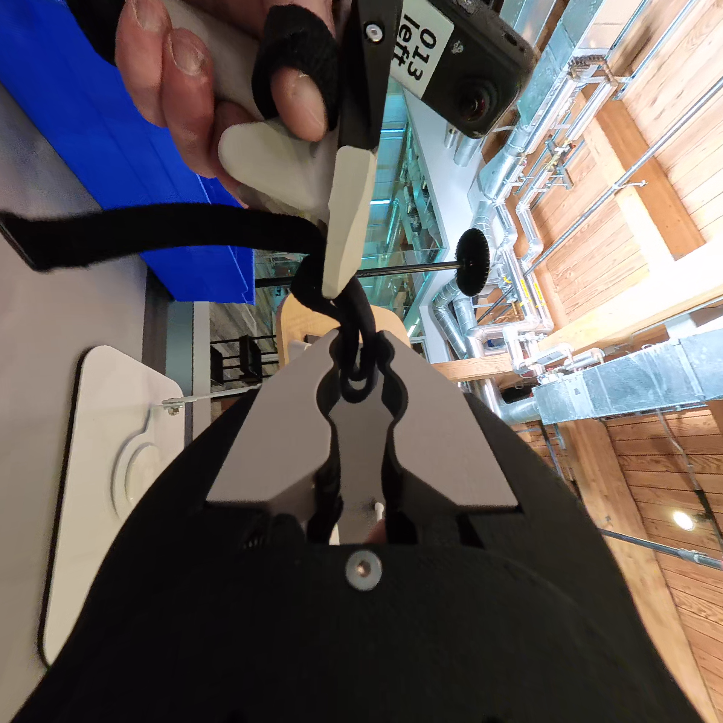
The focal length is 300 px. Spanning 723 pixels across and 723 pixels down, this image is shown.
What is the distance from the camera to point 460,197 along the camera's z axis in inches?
138.87

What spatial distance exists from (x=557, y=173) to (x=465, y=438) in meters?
3.901

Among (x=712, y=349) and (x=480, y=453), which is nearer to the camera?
(x=480, y=453)

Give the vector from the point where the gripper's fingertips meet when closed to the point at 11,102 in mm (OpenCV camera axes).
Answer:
(-242, -164, 57)

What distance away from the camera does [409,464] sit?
0.235 feet

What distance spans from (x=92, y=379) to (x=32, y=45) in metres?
0.217

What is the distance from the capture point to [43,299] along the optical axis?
0.703ft

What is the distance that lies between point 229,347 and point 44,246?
295.7cm

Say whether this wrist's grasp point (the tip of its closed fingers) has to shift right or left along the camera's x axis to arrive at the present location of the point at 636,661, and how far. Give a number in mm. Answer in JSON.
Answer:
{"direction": "right", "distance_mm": 39}

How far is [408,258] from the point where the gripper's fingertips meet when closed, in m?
5.033

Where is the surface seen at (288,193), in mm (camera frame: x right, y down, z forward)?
(-28, -64, 116)

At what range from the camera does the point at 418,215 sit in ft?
15.837

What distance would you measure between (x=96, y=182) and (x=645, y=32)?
3684mm

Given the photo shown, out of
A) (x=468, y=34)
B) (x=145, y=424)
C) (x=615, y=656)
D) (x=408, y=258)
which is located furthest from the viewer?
(x=408, y=258)

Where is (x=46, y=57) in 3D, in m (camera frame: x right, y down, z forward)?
(-0.199, -0.192, 0.191)

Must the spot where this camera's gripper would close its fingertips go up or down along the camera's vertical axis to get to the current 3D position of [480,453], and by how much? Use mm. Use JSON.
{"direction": "down", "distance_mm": 37}

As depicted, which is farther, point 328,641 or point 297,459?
point 297,459

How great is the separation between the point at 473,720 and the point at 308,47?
16.4cm

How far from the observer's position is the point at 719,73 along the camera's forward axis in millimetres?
1806

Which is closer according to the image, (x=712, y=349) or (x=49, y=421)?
(x=49, y=421)

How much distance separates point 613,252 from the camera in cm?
259.8

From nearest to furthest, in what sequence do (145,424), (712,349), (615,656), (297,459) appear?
1. (615,656)
2. (297,459)
3. (145,424)
4. (712,349)

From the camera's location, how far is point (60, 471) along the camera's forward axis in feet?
0.690

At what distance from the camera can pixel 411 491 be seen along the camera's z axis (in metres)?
0.069

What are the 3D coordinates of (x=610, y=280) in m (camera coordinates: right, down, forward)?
(2.180, -0.710, 2.654)

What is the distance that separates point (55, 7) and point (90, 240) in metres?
0.166

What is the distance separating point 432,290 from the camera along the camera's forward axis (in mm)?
4065
